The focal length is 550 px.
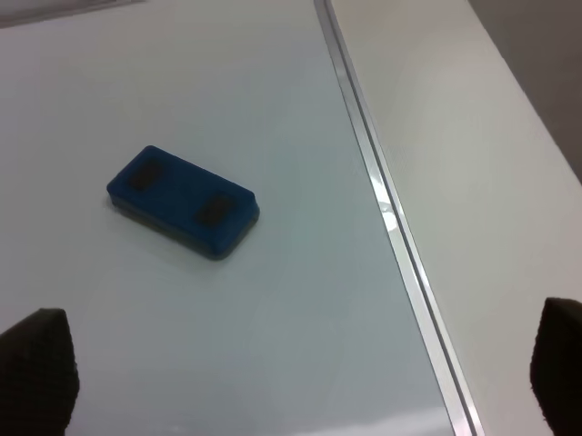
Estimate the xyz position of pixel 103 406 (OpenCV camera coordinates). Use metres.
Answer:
(-0.118, 0.118, 0.351)

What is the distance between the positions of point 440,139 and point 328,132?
0.10 metres

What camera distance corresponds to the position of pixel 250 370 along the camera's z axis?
1.170ft

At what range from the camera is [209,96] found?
51.8 cm

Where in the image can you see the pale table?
(473, 172)

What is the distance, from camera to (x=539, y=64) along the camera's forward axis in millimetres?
836

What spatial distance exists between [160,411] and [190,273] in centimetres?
9.9

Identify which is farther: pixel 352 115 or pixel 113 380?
pixel 352 115

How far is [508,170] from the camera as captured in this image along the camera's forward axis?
437mm

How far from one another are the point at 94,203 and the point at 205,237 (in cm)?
11.9

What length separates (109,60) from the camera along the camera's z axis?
56.2cm

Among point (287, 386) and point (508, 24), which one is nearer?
point (287, 386)

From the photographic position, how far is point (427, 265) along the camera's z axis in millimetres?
392

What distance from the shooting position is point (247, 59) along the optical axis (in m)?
0.55

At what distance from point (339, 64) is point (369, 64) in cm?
2.9

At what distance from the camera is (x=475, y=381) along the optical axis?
340 millimetres

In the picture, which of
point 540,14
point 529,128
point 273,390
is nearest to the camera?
point 273,390

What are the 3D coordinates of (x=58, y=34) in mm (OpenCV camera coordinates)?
(-248, -202, 596)
